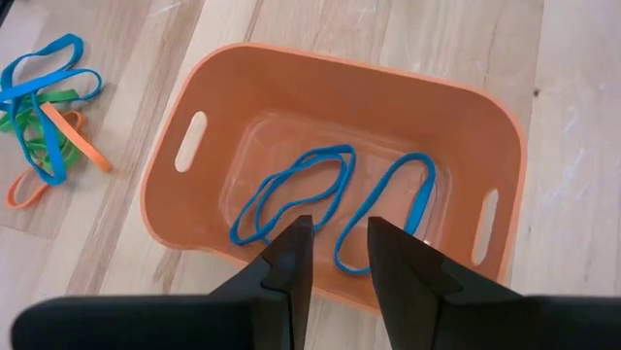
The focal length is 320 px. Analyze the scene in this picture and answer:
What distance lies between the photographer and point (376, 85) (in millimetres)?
147

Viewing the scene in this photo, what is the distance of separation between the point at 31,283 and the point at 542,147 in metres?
0.33

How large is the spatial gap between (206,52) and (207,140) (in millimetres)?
92

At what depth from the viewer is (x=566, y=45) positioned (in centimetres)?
18.8

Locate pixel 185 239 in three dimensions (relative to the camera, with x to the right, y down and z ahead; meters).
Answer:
(-0.060, 0.030, 0.150)

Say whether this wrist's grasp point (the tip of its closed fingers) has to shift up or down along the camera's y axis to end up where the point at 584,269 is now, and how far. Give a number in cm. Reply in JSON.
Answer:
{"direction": "down", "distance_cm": 2.9}

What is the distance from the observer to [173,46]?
23.5 centimetres

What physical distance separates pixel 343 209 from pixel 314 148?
0.04 meters

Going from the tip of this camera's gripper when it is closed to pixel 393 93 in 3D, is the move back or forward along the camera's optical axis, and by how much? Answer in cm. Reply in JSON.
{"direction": "forward", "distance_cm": 3.9}

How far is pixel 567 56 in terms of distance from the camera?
18.6 centimetres

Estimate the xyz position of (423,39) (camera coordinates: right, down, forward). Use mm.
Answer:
(73, -90, 204)

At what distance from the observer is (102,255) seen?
20.4cm

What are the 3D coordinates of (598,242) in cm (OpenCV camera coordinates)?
(14.8, 3.4, 16.1)

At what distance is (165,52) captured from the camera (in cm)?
23.5

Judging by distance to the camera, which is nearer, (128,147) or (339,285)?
(339,285)

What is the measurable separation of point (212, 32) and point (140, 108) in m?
0.08

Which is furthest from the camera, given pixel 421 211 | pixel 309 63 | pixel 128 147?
pixel 128 147

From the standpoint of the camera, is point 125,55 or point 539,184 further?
point 125,55

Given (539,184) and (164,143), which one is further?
(539,184)

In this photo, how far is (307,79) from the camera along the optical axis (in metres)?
0.16

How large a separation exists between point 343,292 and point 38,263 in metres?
0.21

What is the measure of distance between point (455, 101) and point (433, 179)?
0.168 ft

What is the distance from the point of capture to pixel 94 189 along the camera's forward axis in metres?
0.22

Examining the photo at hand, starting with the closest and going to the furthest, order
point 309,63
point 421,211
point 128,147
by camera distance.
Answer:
point 309,63, point 421,211, point 128,147

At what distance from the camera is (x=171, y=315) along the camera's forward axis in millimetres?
35

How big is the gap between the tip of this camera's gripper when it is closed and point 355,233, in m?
0.07

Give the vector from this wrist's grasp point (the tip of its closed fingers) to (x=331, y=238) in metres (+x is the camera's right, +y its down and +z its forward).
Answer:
(0.001, 0.016, 0.071)
